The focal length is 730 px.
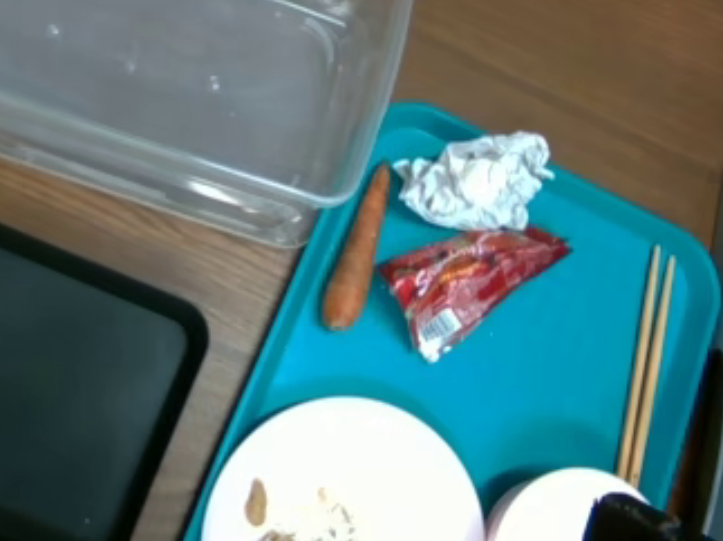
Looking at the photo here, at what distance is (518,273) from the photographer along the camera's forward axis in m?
0.533

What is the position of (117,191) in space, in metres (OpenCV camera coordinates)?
(-0.166, -0.054, 0.477)

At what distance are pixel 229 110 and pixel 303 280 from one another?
13.3 centimetres

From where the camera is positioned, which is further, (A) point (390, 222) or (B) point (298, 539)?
(A) point (390, 222)

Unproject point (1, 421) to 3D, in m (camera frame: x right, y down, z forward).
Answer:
(-0.226, 0.096, 0.428)

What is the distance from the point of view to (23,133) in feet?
1.457

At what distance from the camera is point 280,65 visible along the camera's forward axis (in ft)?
1.730

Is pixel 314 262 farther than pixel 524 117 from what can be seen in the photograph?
No

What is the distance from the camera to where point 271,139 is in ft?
1.693

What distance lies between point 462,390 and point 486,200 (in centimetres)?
13.4

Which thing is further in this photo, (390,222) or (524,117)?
(524,117)

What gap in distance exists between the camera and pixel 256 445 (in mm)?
466

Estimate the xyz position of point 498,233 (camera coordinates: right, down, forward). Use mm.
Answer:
(93, -26, 534)

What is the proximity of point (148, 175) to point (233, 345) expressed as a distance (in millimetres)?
127

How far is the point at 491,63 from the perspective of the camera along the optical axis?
23.12 inches

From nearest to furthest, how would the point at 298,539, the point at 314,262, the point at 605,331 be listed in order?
the point at 298,539
the point at 314,262
the point at 605,331

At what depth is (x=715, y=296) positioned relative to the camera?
0.590m

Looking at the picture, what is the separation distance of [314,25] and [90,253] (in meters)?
0.236

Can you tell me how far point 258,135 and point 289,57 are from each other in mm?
66

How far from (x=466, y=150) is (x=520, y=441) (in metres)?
0.207

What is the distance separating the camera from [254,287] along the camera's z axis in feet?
1.634

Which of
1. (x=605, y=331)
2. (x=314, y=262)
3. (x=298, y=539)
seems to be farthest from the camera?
(x=605, y=331)

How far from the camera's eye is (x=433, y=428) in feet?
1.697
